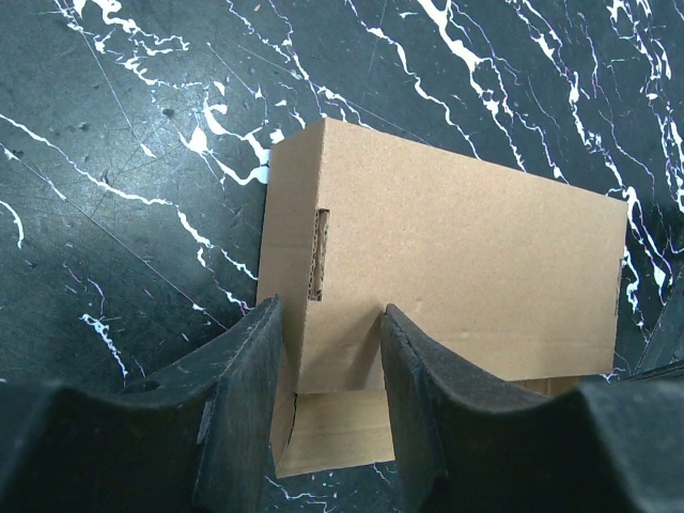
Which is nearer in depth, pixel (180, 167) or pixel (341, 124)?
pixel (341, 124)

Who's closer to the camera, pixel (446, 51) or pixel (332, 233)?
pixel (332, 233)

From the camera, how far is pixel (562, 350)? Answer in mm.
198

